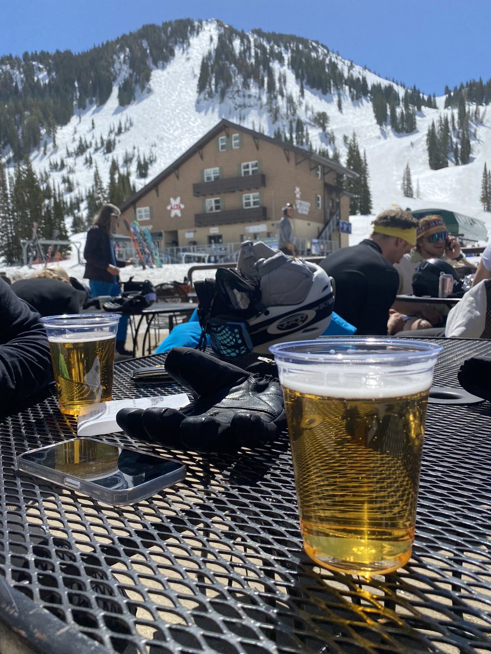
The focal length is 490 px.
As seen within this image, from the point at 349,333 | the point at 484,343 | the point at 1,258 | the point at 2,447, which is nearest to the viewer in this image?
the point at 2,447

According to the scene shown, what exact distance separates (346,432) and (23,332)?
4.26 feet

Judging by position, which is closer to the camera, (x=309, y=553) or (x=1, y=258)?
(x=309, y=553)

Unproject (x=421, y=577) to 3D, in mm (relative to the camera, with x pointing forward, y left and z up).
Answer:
(519, -187, -266)

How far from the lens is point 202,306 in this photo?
180cm

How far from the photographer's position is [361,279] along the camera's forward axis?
11.0 ft

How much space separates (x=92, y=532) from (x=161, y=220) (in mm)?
41177

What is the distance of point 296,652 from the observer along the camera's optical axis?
40 cm

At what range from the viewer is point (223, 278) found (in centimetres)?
175

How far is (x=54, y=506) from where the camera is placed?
0.69 meters

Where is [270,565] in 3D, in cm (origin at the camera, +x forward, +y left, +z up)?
(54, -3, -26)

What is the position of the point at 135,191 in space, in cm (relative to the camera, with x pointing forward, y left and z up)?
(7212, 1631, 2002)

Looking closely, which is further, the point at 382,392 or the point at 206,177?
the point at 206,177

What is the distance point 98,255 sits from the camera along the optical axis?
20.5 feet

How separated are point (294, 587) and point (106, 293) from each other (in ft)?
20.6

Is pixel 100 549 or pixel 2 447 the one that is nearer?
pixel 100 549

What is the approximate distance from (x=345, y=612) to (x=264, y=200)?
37585 mm

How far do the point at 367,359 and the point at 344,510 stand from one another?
0.17 metres

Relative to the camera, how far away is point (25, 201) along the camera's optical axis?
187 feet

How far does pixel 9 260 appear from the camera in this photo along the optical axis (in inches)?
2293

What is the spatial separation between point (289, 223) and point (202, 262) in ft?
66.8

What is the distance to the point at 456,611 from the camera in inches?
18.5

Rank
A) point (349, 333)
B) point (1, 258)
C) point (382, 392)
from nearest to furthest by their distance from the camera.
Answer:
point (382, 392) → point (349, 333) → point (1, 258)
